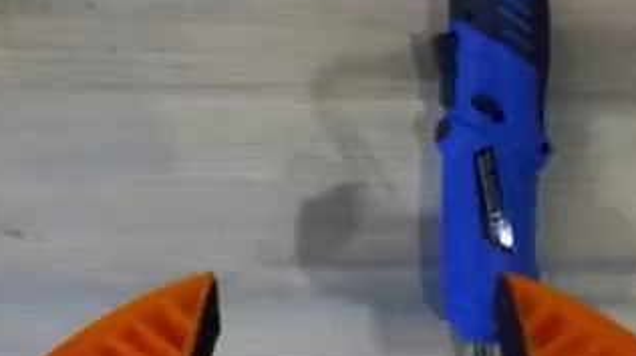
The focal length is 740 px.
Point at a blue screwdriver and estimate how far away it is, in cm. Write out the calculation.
Position in the image: (492, 47)
Edges: (439, 149), (548, 149)
Size in the image = 548 - 439 = 109 px
True size ≈ 5.1 cm
Distance from the camera = focal length × true size / size in the image = 740 × 5.1 / 109 = 34.6 cm
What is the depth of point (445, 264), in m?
0.360
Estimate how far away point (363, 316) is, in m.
0.401
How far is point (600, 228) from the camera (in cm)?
38.6
